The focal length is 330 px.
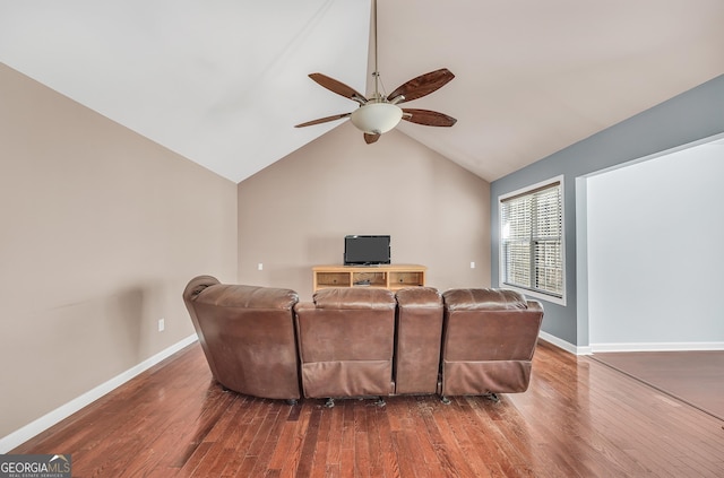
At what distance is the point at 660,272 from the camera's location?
378 cm

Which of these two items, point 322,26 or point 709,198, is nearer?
point 322,26

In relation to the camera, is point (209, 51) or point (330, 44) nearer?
point (209, 51)

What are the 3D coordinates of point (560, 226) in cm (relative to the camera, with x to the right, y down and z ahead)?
(244, -15, 403)

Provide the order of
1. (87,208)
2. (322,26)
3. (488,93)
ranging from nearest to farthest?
(87,208)
(322,26)
(488,93)

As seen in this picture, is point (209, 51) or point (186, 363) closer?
point (209, 51)

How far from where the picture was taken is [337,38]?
3.36 m

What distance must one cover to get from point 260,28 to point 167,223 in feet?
7.26

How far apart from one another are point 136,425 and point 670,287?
17.6 ft

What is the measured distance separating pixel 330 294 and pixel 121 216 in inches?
81.9

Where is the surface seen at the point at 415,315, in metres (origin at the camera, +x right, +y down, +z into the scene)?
(0.37, 0.53, 2.27)

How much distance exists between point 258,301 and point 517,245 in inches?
172

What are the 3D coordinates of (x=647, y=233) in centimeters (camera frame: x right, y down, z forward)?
(329, -7, 378)

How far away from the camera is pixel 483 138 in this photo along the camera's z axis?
468 cm

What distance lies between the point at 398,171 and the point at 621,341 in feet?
12.9

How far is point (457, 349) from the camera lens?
7.75ft

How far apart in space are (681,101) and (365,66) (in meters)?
3.15

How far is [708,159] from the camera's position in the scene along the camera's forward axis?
146 inches

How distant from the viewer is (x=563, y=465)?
71.4 inches

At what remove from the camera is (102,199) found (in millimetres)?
2672

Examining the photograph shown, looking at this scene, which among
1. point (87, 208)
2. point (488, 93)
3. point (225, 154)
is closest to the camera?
point (87, 208)

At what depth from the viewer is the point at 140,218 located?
314cm

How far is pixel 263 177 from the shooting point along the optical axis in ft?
19.0
